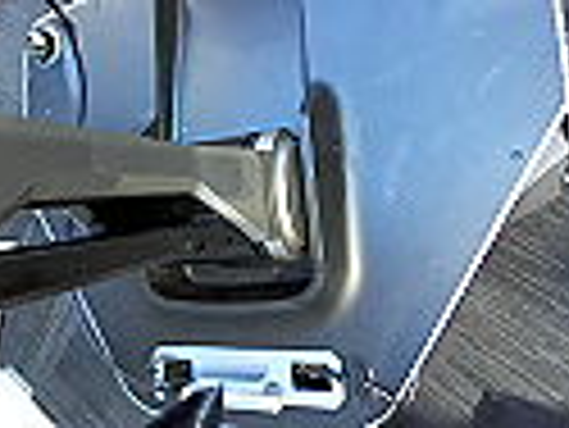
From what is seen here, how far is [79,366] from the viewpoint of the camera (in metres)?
0.950

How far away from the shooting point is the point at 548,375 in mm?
627

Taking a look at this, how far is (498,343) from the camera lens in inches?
25.49

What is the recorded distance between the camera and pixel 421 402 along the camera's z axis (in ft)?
2.284

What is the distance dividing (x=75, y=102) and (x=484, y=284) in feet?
2.178

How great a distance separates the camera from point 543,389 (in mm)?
631

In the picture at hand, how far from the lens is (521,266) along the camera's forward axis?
24.72 inches

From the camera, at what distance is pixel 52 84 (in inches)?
20.57

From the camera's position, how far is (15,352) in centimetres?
101.5

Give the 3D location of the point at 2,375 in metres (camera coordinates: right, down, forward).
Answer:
(-0.722, 0.414, 0.998)

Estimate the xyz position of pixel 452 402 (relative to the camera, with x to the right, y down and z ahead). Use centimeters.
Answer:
(28.9, 32.5, 67.9)

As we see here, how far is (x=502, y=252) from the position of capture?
24.99 inches

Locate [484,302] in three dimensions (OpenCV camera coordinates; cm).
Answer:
(32.7, 14.5, 65.0)
